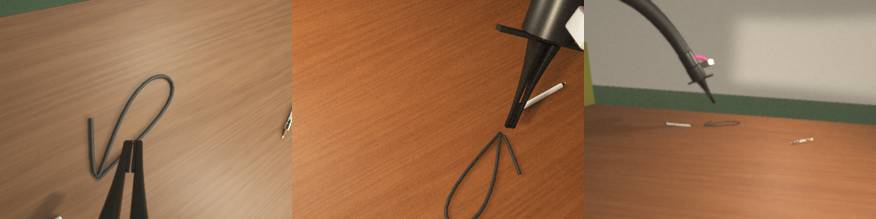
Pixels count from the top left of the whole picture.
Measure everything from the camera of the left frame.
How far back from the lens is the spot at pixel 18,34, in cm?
21.1 centimetres
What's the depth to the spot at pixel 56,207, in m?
0.213 metres
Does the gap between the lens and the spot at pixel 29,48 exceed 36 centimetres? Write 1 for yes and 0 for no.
0
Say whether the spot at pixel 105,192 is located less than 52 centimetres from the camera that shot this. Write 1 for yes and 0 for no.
1
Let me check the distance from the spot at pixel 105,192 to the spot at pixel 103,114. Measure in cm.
9.8 centimetres
